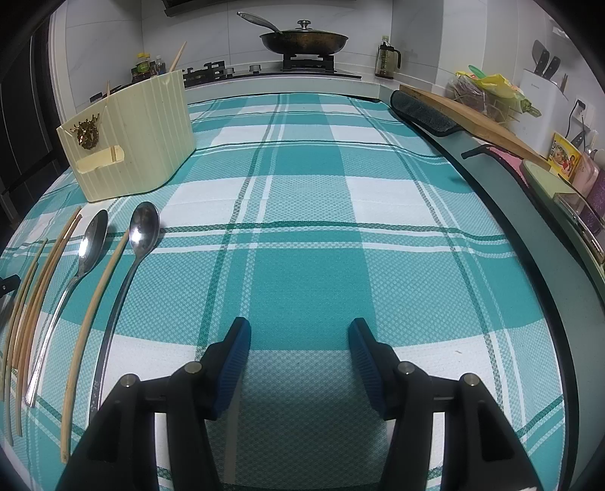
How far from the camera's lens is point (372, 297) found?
0.438 feet

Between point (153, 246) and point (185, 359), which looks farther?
point (153, 246)

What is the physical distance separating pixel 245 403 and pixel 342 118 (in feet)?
1.43

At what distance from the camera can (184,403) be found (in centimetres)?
5.7

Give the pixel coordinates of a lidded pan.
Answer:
(302, 39)

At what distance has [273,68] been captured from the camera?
0.74 metres

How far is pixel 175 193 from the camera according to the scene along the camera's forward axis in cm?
21.0

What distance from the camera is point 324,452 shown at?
80mm

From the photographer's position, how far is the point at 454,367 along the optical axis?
0.10m

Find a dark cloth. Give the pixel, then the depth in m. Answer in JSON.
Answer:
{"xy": [423, 110], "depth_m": 0.298}

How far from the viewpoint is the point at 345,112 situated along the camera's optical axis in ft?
1.28

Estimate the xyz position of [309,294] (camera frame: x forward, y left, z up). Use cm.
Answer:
(13.6, -0.6, -2.0)

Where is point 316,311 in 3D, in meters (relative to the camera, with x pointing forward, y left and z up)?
(0.129, -0.010, -0.028)

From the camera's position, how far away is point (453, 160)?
254mm

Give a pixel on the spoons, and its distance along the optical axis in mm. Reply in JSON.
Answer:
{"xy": [141, 230], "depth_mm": 151}

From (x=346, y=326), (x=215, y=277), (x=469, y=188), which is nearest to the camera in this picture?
(x=346, y=326)

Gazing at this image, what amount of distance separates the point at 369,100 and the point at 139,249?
0.65 meters

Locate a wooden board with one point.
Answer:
(472, 113)

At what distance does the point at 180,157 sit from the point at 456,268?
313 millimetres

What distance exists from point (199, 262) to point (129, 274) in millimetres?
61

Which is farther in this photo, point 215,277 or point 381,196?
point 381,196
